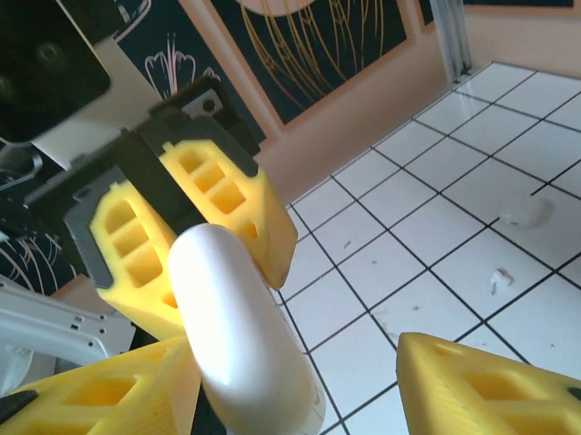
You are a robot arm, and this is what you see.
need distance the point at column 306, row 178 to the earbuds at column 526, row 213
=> 0.416 m
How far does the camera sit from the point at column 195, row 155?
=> 0.131 m
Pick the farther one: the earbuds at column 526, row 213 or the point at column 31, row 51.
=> the earbuds at column 526, row 213
